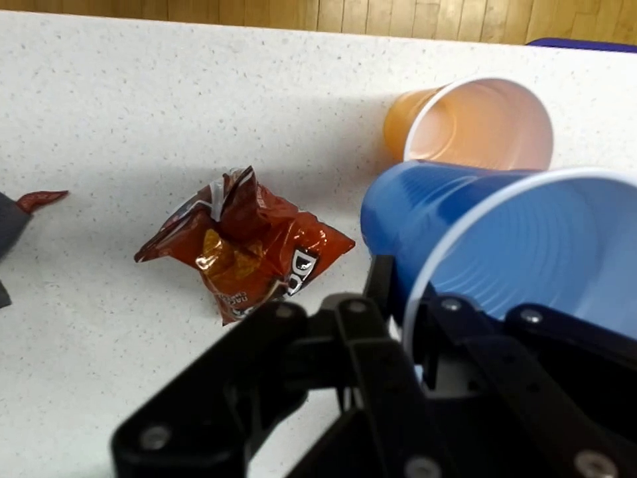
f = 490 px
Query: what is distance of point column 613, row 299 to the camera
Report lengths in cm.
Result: 18.7 centimeters
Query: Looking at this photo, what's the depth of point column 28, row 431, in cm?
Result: 45.6 centimeters
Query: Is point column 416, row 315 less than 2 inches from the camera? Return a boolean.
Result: False
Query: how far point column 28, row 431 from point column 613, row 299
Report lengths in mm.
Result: 499 millimeters
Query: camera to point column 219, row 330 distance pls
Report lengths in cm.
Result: 44.1 centimeters
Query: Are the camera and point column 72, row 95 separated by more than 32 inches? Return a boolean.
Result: False
